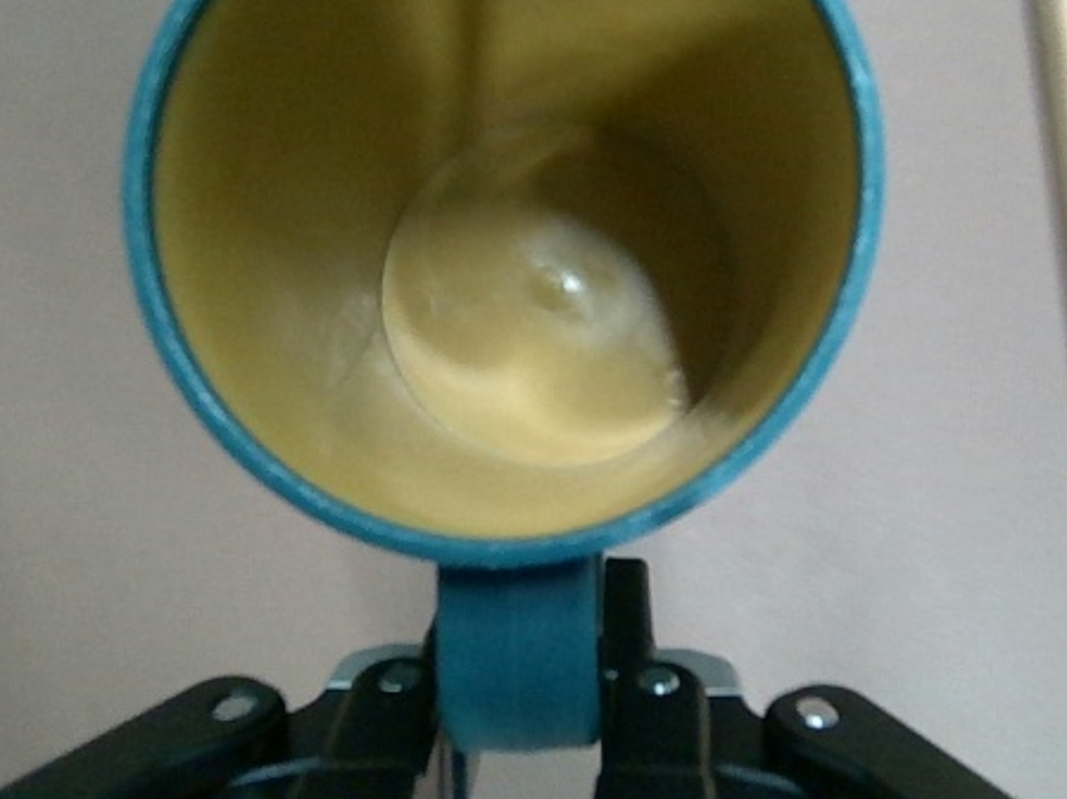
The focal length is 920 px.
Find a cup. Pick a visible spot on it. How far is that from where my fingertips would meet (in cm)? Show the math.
Where the fingertips would meet: at (550, 646), depth: about 16.4 cm
Cup: at (502, 146), depth: about 19.3 cm
Forward = object depth - fingertip depth = 19.3 - 16.4 = 2.9 cm
Right of the fingertips: about -1.2 cm
Down from the fingertips: about -9.4 cm
Total distance = sqrt(forward^2 + right^2 + down^2) = sqrt(2.9^2 + (-1.2)^2 + (-9.4)^2) = 9.9 cm
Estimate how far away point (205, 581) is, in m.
0.300
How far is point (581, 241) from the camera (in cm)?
19.4
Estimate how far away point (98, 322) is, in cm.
29.3
